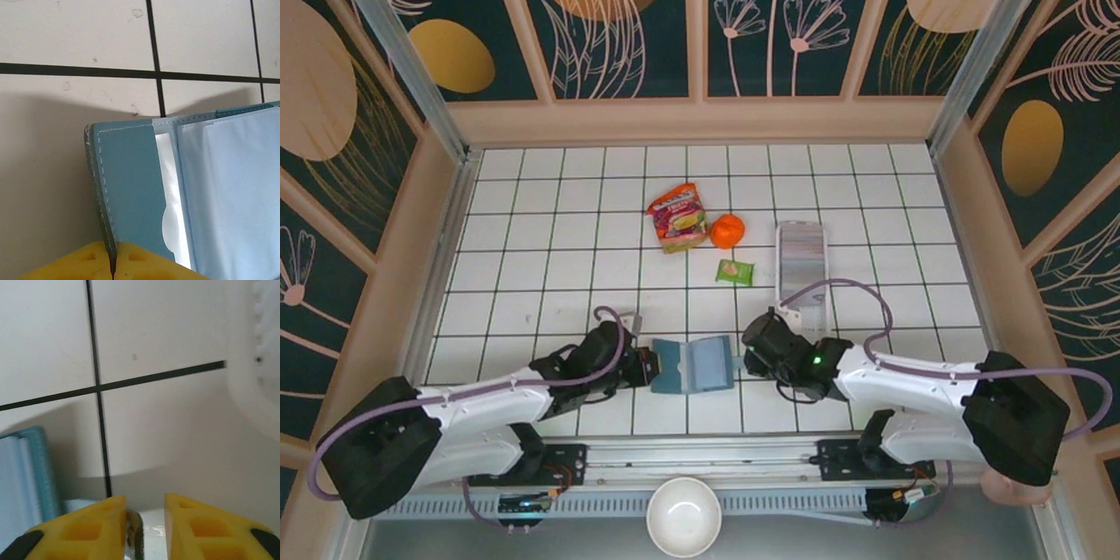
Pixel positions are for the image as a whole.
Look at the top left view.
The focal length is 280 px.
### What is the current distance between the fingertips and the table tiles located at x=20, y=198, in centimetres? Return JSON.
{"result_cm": 3.7}

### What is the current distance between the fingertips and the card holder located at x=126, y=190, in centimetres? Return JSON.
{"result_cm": 2.4}

